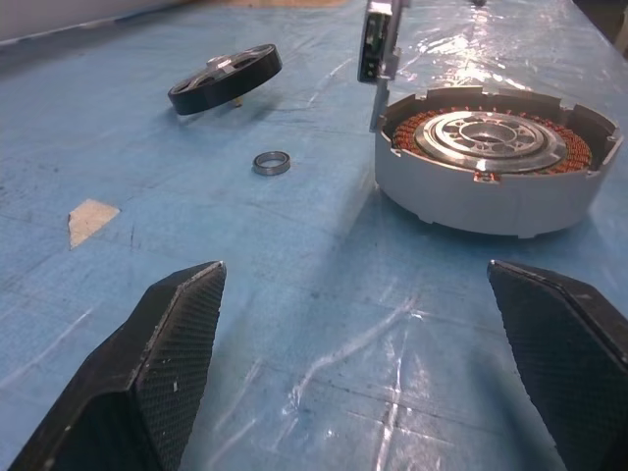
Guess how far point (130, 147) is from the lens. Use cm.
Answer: 23 centimeters.
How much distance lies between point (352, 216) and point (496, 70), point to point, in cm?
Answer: 24 centimeters.
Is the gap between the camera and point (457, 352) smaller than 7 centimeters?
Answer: No.
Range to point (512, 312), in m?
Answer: 0.09 meters.
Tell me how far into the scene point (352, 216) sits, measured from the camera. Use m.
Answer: 0.17 meters.
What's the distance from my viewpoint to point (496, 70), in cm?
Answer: 32 centimeters.
